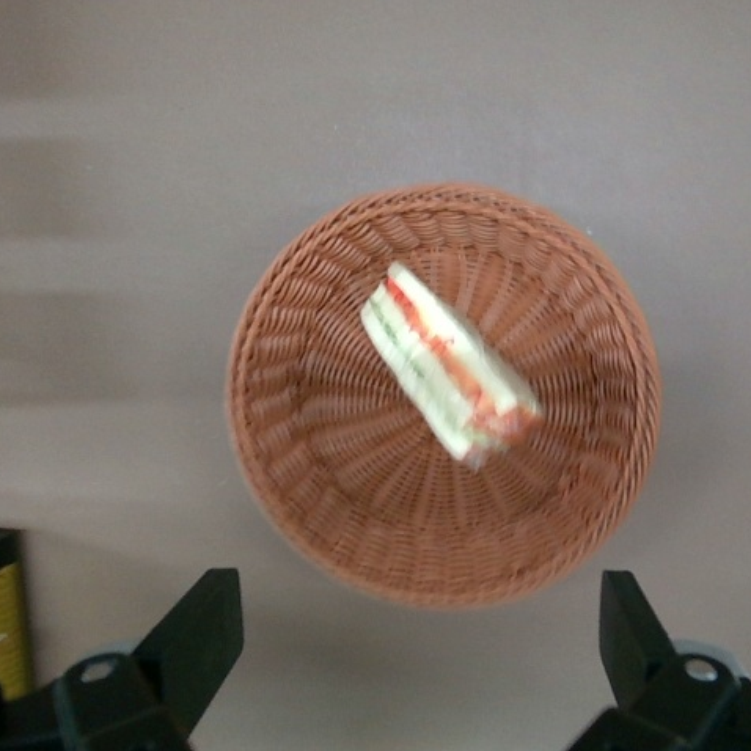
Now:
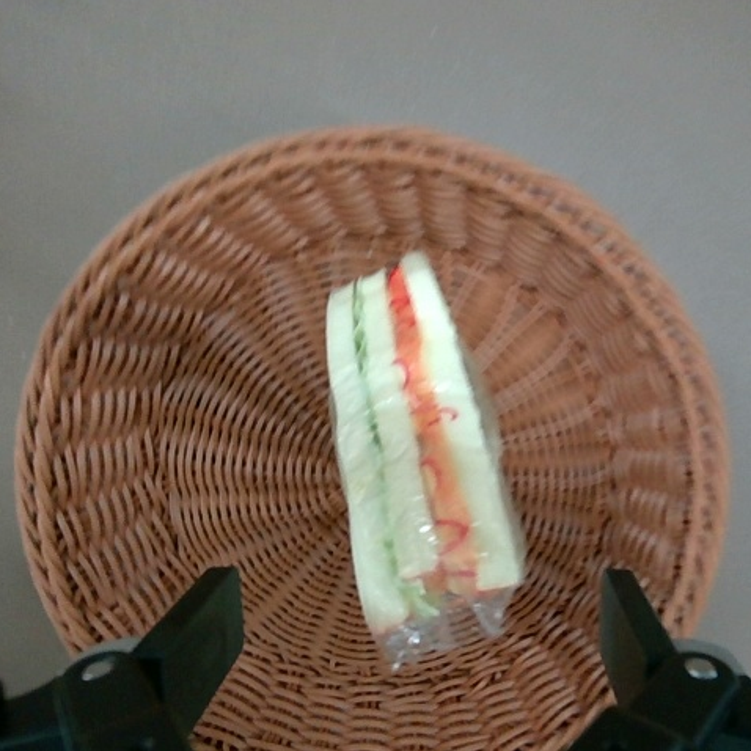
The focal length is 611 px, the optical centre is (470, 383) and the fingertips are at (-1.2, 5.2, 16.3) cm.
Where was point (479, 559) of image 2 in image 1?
[493, 402]
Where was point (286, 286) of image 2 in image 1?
[334, 320]
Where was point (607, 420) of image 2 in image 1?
[558, 299]
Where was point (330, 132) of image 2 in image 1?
[313, 227]
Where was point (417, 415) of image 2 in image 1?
[433, 350]
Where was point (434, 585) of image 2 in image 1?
[478, 426]
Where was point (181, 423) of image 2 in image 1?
[317, 428]
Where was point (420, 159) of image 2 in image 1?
[367, 212]
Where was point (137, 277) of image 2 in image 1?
[256, 358]
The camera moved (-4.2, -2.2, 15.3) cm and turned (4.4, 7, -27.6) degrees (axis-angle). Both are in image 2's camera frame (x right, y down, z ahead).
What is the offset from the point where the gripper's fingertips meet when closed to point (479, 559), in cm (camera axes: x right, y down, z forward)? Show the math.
Match in image 1: (493, 402)
Lens distortion: small
Without the rotation = (493, 402) rotated by (-4.4, -7, 27.6) degrees = (398, 438)
Disparity in y = 438 - 559 = -121 px
Pixels from centre = 438 - 383 = 55 px
Depth = (focal length * move down - pixels from centre * move ahead) / disparity = (611 * (-2.2) - 55 * 15.3) / (-121) = (-1344.2 - 841.5) / (-121) = -2185.7 / (-121) = 18.1 cm
Right of the camera = (x - centre x) * depth / focal length = (479 - 470) * 18.1 / 611 = 0.3 cm
Down from the camera = (y - centre y) * depth / focal length = (559 - 383) * 18.1 / 611 = 5.2 cm
Offset = (right, down, depth) - fingertips = (0.3, 5.2, 18.1) - (-1.2, 5.2, 16.3) = (1.5, 0.0, 1.8) cm
Between the fingers? no
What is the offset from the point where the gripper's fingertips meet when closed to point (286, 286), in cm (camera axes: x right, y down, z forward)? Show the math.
Match in image 1: (334, 320)
Lens distortion: small
Without the rotation = (334, 320) rotated by (-4.4, -7, 27.6) degrees = (293, 289)
Disparity in x = 293 - 286 = 7 px, too small to triangulate
Depth by eye ≈ 28.3 cm
Right of the camera = (x - centre x) * depth / focal length = (286 - 470) * 28.3 / 611 = -8.5 cm
Down from the camera = (y - centre y) * depth / focal length = (286 - 383) * 28.3 / 611 = -4.5 cm
Offset = (right, down, depth) - fingertips = (-8.5, -4.5, 28.3) - (-1.2, 5.2, 16.3) = (-7.3, -9.7, 12.0) cm
Between the fingers? no
